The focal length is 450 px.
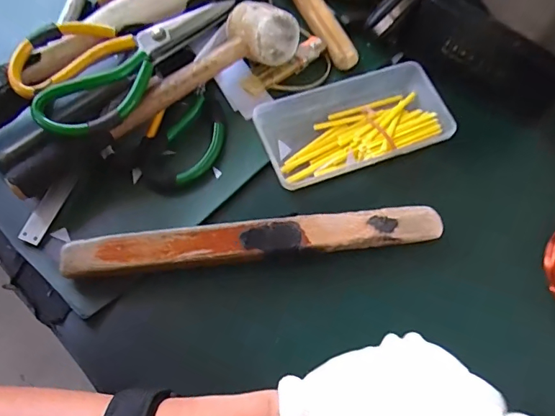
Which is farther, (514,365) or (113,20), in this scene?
(113,20)

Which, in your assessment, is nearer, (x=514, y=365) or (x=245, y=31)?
(x=514, y=365)

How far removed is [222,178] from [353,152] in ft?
0.36

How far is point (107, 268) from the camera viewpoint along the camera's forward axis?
0.31 metres

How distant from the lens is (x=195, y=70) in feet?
1.23

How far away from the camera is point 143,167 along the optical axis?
0.37m

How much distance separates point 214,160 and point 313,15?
175 millimetres

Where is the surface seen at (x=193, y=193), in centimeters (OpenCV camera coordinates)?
(-7.0, -1.2, 36.4)

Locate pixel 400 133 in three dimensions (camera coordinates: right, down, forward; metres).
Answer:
(0.101, -0.061, 0.387)

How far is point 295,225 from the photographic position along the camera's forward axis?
334 mm

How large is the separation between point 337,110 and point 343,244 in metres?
0.14

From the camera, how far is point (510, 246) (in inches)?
13.99

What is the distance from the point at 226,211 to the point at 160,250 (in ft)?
0.22

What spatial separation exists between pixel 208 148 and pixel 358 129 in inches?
5.01

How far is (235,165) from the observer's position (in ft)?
1.25

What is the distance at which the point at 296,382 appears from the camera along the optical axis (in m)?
0.21

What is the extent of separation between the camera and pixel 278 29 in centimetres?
37.9

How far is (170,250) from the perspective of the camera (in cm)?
31.8

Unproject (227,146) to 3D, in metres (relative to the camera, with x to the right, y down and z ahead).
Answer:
(-0.044, -0.052, 0.388)

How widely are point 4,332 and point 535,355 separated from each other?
4.015ft

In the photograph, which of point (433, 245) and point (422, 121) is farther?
point (422, 121)
